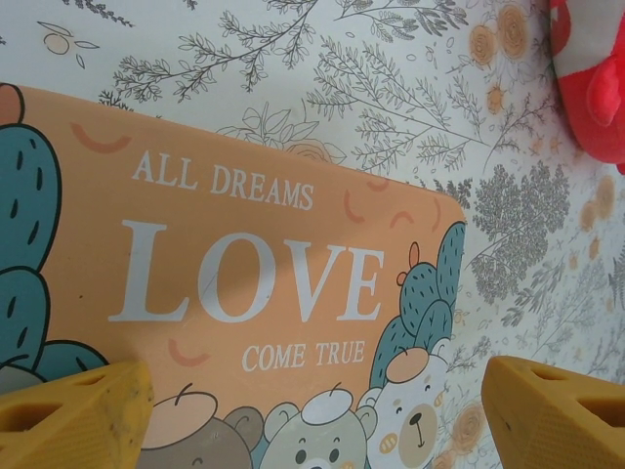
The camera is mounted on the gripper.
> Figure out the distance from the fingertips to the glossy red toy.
315 millimetres
